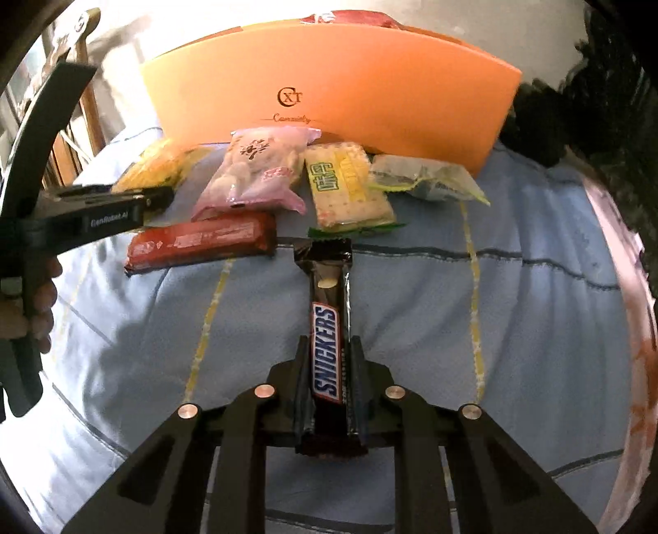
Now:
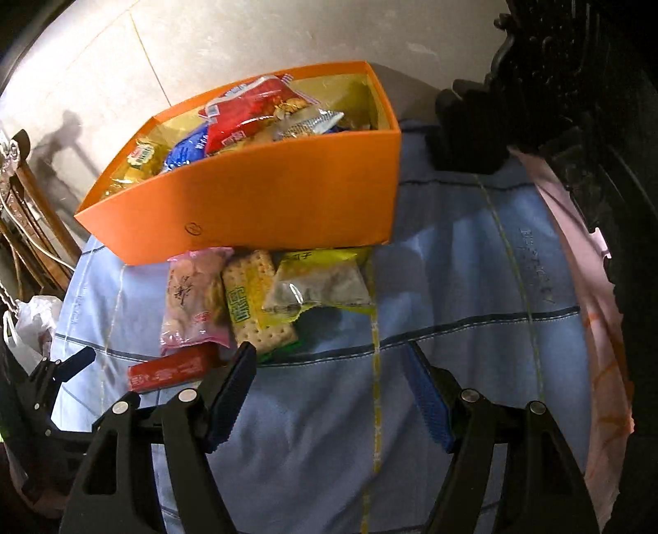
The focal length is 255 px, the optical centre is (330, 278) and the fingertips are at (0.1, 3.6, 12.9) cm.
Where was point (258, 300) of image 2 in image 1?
[350, 176]
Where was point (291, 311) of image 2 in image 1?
[403, 182]
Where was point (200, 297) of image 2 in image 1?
[277, 158]
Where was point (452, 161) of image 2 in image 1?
[519, 143]
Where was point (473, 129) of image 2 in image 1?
[544, 121]
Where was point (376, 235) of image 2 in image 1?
[476, 160]
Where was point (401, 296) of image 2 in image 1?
[492, 221]
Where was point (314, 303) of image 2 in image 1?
[429, 180]
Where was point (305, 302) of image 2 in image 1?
[421, 177]
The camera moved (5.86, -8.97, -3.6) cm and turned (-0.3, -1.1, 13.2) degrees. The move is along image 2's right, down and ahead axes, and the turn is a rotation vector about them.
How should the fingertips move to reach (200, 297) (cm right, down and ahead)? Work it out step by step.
In image 1: (277, 158)
Lens distortion: too large to triangulate
Depth: about 19.3 cm
Right of the camera: about -10.9 cm
Down from the camera: about 1.6 cm
From the fingertips = (right, down, depth) - fingertips = (-10.9, 1.6, 19.3) - (0.1, 3.6, 12.9) = (-11.0, -2.0, 6.4) cm
Would closing now pinch that exact spot? no
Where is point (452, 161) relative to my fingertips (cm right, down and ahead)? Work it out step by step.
In image 1: (519, 143)
Lens distortion: too large to triangulate
Depth: about 25.6 cm
Right of the camera: about 14.5 cm
Down from the camera: about -14.0 cm
From the fingertips = (right, down, depth) - fingertips = (14.5, -14.0, 25.6) - (0.1, 3.6, 12.9) = (14.4, -17.6, 12.7) cm
Would closing now pinch that exact spot? no
